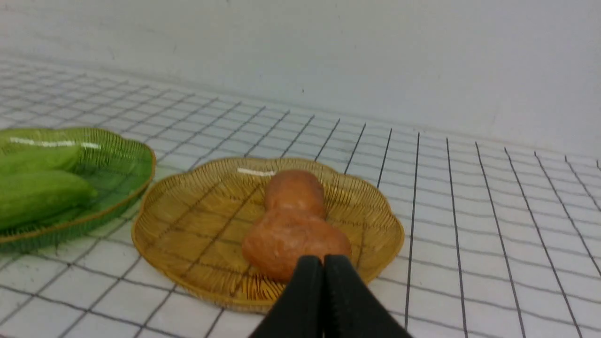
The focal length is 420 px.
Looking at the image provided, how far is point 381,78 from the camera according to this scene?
29.16 inches

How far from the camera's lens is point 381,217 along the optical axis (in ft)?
1.474

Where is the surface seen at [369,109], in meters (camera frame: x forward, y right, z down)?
(0.776, 0.110, -0.123)

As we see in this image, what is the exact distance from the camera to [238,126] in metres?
0.707

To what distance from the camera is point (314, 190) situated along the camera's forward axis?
43.6 centimetres

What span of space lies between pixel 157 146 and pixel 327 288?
562 mm

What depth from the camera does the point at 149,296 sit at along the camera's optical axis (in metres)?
0.352

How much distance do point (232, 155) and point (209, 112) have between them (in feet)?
0.564

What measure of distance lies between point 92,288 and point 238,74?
53.7 centimetres

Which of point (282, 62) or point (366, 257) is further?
point (282, 62)

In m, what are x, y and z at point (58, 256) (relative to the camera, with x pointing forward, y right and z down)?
(0.381, -0.223, 0.071)

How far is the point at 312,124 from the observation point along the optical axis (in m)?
0.750

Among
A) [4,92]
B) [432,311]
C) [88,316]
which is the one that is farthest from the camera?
[4,92]

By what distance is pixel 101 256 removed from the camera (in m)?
0.390

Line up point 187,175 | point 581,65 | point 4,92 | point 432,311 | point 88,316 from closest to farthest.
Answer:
point 88,316 → point 432,311 → point 187,175 → point 581,65 → point 4,92

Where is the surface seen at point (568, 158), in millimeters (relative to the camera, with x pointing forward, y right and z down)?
(725, 438, -30)

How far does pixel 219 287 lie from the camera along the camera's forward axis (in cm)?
36.5

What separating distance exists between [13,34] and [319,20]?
2.153 ft

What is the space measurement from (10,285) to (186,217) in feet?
0.522

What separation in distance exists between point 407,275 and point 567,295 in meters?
0.155

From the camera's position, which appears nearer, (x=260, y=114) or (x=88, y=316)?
(x=88, y=316)

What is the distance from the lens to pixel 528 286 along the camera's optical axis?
419 mm

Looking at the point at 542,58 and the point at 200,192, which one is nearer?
the point at 200,192
